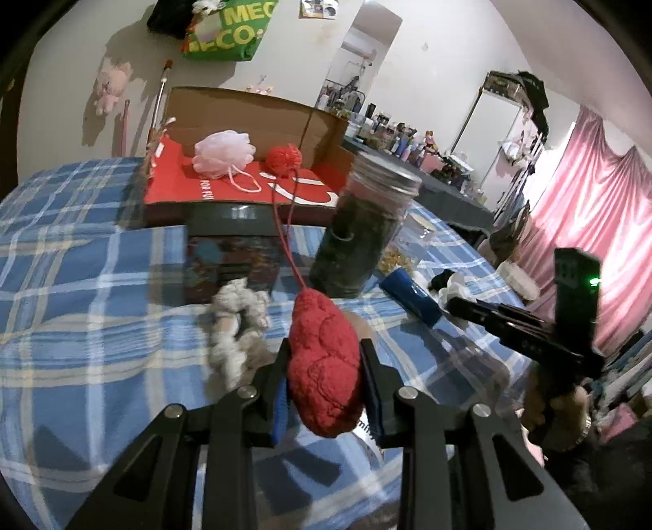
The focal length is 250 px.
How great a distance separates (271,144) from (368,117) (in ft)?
3.857

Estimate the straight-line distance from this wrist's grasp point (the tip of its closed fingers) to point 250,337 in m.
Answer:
0.050

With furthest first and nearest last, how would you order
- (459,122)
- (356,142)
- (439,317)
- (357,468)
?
(459,122)
(356,142)
(439,317)
(357,468)

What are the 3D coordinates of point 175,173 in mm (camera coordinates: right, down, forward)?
(-204, -149, 269)

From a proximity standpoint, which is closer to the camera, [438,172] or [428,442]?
[428,442]

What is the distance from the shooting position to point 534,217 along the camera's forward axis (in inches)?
73.98

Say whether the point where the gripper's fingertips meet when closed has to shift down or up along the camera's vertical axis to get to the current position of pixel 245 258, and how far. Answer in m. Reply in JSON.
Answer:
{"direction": "up", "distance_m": 0.051}

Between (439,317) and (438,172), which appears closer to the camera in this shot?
(439,317)

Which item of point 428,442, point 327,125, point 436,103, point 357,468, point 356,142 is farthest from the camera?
point 436,103

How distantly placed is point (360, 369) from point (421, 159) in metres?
1.617

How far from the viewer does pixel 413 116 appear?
1.402 metres

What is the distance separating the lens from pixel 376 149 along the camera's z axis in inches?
48.57

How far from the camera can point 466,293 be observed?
0.230 metres

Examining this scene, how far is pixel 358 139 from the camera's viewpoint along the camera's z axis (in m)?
1.219

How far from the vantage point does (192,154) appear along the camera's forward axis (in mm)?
369

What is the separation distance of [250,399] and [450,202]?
1.334 m

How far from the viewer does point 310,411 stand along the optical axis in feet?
0.275

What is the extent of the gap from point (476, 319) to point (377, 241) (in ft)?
0.396

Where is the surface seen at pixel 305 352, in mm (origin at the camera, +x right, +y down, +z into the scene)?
(-9, 28, 97)

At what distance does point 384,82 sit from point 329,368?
5.537 ft

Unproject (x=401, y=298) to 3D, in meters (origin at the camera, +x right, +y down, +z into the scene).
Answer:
(0.081, 0.016, 0.263)

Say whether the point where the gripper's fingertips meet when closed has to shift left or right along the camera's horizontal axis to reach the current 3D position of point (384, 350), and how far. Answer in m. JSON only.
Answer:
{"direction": "right", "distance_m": 0.050}

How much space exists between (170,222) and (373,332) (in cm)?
21.7

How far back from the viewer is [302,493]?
10.0 cm

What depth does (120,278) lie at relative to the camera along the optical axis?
0.490 feet

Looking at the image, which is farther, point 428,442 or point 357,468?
point 357,468

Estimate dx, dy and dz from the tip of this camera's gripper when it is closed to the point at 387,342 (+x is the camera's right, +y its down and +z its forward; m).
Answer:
(0.054, 0.018, 0.084)
